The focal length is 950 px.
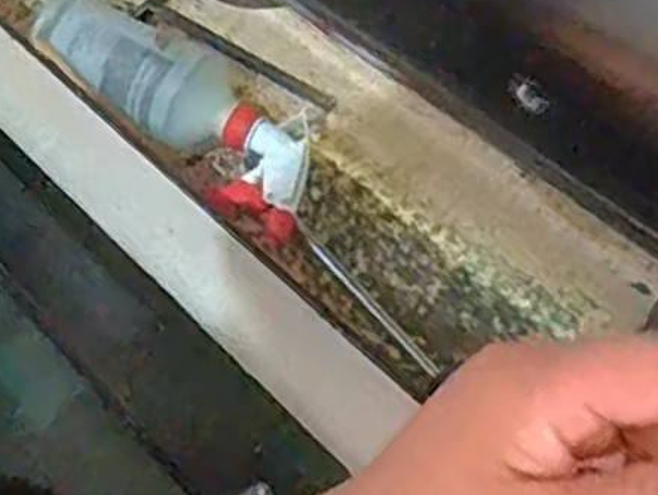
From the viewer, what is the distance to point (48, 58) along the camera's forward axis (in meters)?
0.619

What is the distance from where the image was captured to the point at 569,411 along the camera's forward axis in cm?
23.9

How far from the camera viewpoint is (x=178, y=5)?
0.746 meters

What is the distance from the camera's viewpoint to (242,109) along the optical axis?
605 mm

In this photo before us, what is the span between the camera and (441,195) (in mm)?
660

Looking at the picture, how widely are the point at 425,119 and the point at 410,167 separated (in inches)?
2.03

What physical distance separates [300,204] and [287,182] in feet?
0.109

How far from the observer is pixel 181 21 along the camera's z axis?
0.733 meters

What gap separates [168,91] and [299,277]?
14.5 centimetres

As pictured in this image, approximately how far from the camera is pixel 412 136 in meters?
0.693

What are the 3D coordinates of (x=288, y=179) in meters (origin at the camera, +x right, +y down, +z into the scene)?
(-0.026, -0.044, 0.597)

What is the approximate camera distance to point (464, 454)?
24.4 centimetres

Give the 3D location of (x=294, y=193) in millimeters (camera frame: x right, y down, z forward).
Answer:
(-22, -34, 596)

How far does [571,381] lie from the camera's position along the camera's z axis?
23.9 centimetres

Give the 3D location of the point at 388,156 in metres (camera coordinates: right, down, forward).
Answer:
(0.041, -0.065, 0.676)
